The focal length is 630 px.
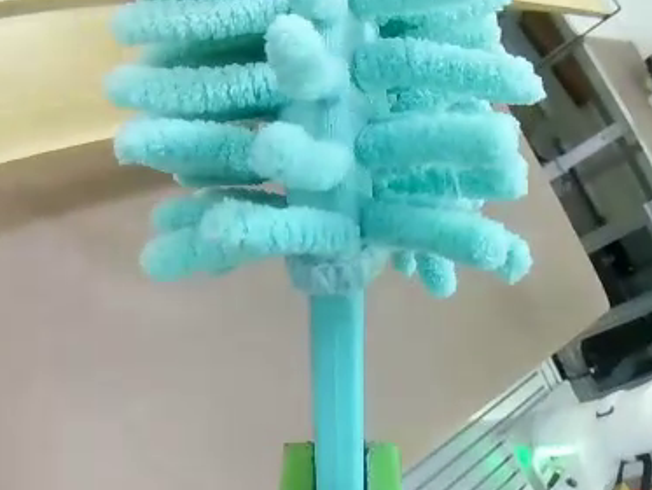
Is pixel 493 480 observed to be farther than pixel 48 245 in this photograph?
Yes

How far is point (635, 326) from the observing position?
2445 millimetres

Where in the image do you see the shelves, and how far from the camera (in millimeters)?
(51,51), 519 millimeters

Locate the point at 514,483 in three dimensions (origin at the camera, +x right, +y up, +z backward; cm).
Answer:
(32.3, -40.3, -99.5)

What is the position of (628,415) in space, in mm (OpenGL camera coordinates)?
(490, -266, -918)

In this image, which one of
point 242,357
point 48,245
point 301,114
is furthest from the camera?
point 242,357

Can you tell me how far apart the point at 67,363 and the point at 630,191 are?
3444 mm

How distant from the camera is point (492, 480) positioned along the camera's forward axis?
0.97 metres

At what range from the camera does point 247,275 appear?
0.72m

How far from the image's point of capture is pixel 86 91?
1.709 ft

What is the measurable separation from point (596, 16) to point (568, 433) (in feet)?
2.21

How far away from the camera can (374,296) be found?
0.81 meters

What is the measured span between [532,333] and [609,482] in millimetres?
322

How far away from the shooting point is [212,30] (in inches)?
3.79

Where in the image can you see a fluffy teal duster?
(320, 88)

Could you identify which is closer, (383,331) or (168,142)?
(168,142)

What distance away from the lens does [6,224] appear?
0.59 m

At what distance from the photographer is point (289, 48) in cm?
9.0

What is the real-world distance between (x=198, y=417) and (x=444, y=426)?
334 millimetres
